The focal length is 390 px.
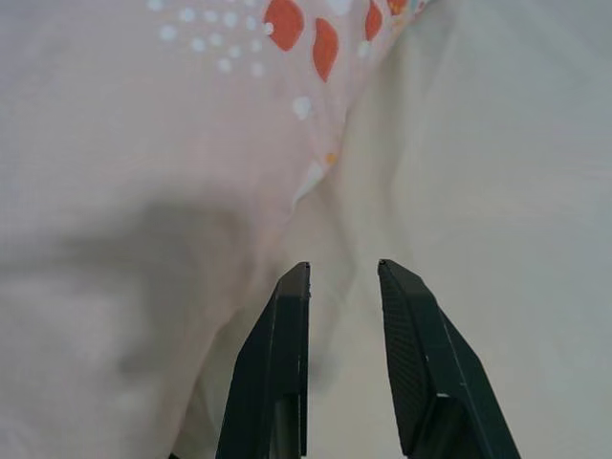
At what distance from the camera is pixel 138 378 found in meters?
0.144

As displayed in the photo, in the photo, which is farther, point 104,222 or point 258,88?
point 258,88

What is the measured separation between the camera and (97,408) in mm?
135

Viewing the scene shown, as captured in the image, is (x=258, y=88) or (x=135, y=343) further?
(x=258, y=88)

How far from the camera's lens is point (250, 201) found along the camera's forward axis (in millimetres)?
177

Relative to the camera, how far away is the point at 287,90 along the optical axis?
190 mm

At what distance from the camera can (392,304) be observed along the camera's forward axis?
0.097m

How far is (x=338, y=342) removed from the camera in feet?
0.773

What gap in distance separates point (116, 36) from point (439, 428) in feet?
0.572

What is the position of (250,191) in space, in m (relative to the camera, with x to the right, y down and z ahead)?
(-0.026, -0.014, 0.176)

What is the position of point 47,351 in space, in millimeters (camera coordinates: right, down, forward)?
(-88, 44, 129)

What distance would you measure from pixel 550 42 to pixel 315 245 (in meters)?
0.328

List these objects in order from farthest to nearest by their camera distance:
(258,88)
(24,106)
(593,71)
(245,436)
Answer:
1. (593,71)
2. (258,88)
3. (24,106)
4. (245,436)

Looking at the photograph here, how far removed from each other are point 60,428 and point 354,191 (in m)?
0.220

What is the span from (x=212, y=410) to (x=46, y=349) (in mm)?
98

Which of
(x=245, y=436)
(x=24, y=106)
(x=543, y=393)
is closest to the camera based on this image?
(x=245, y=436)

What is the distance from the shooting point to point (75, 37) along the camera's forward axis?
15.1cm

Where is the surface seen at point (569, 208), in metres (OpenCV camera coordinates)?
(0.197, -0.010, 0.288)

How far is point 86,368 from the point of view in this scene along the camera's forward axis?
0.134 meters

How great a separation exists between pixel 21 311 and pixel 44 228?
0.029 metres

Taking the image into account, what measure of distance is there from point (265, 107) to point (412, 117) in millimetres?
190

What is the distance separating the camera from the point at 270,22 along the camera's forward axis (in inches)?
7.29
